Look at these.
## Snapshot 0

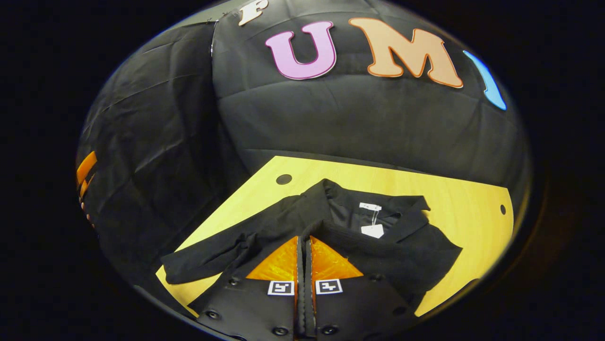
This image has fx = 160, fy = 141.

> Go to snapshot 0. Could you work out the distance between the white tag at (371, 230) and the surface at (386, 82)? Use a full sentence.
The distance of the white tag at (371, 230) from the surface at (386, 82) is about 493 millimetres.
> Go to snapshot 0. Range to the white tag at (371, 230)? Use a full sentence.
The camera sees the white tag at (371, 230) at a depth of 284 millimetres.
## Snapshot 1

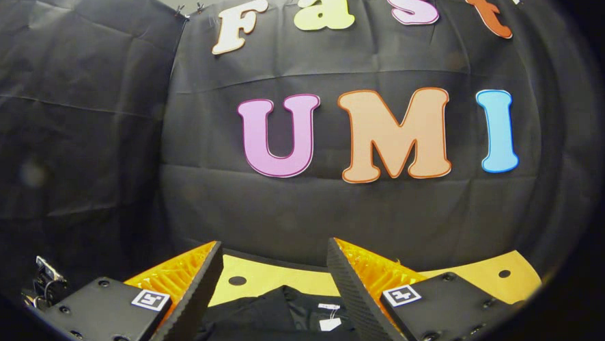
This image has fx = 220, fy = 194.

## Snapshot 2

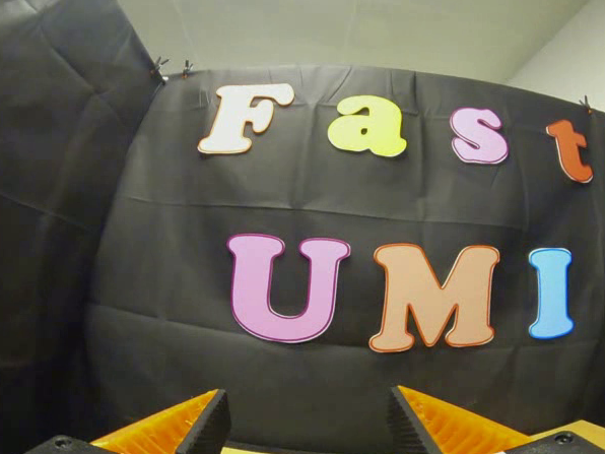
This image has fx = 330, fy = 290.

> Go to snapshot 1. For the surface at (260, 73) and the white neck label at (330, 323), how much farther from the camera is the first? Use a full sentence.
Relative to the white neck label at (330, 323), the surface at (260, 73) is further back by 352 millimetres.
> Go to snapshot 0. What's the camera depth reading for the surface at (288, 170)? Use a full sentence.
The distance from the camera to the surface at (288, 170) is 525 millimetres.
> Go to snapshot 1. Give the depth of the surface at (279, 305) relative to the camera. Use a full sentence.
The distance between the lens and the surface at (279, 305) is 439 millimetres.
